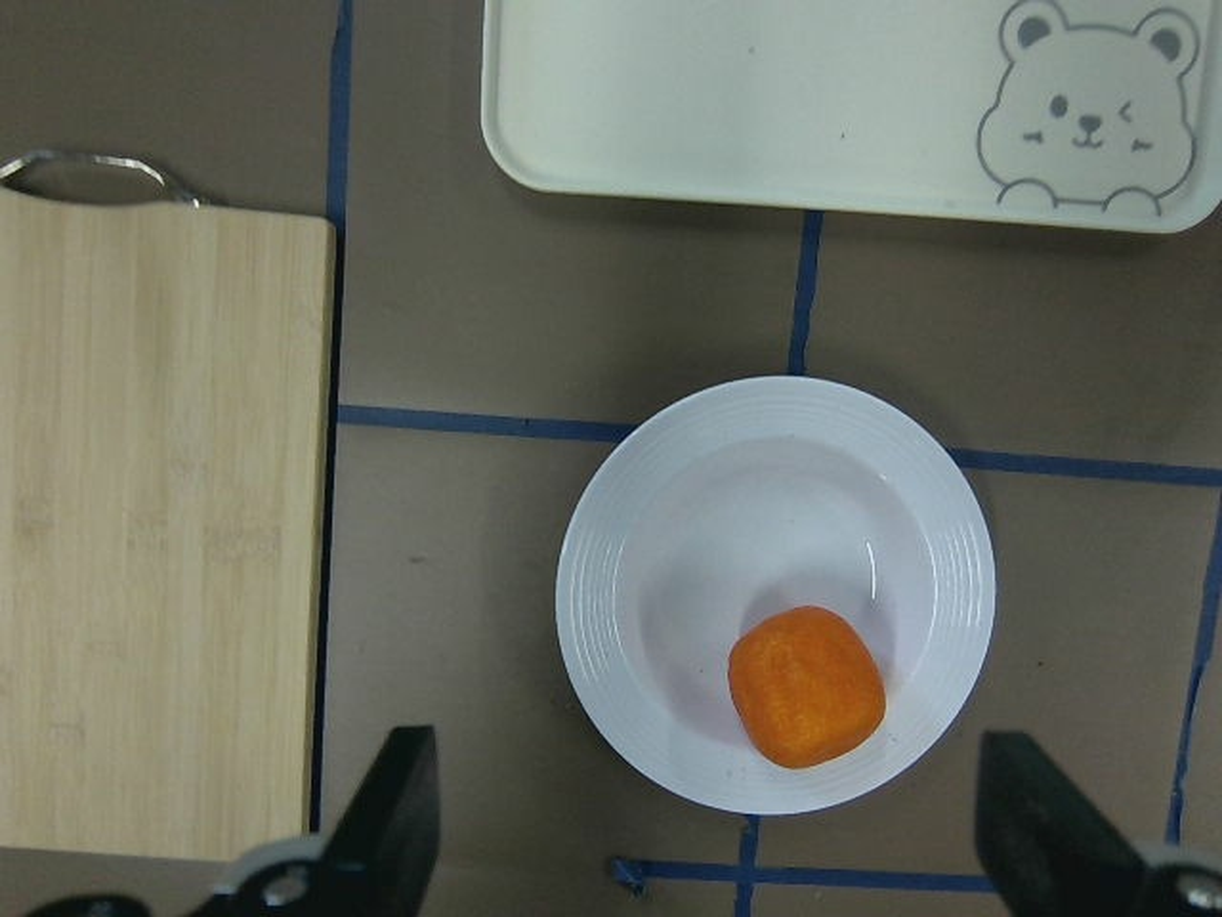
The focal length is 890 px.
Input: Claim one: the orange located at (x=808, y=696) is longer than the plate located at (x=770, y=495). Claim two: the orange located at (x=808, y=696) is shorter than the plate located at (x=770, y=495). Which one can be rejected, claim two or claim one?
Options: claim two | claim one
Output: claim one
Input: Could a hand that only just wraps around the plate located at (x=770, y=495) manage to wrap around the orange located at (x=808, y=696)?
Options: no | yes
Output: yes
